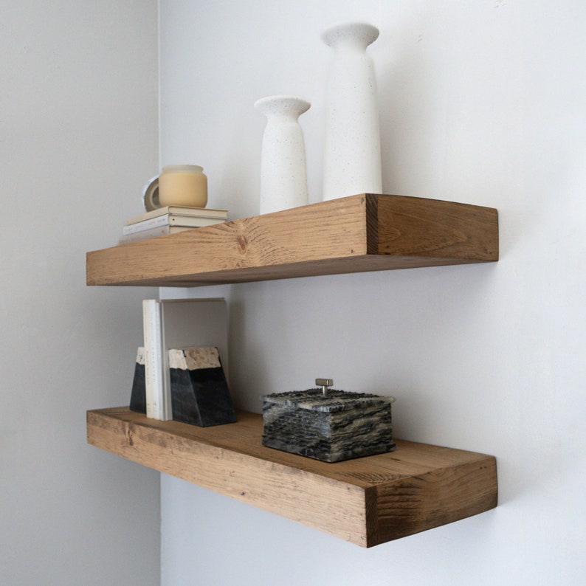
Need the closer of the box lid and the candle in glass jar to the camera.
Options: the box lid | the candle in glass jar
the box lid
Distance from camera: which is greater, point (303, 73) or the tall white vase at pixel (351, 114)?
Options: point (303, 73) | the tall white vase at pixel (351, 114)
point (303, 73)
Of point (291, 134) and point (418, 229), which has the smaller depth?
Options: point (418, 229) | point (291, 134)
point (418, 229)
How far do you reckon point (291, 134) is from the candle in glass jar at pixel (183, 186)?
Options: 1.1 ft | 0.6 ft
1.1 ft
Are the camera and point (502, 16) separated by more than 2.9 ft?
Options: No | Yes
Yes
